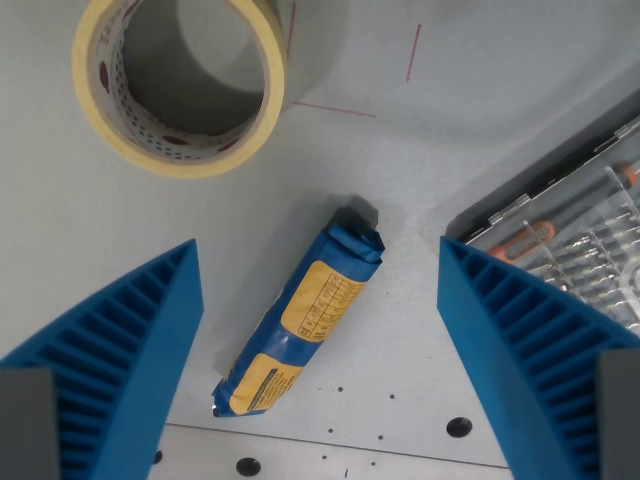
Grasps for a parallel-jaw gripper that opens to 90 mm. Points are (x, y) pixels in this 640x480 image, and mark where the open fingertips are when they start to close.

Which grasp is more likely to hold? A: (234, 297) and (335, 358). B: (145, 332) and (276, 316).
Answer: A

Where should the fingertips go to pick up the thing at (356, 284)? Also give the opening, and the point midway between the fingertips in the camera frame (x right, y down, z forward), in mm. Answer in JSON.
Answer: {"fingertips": [[252, 297], [335, 340]], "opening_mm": 60, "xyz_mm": [-18, 45, 376]}

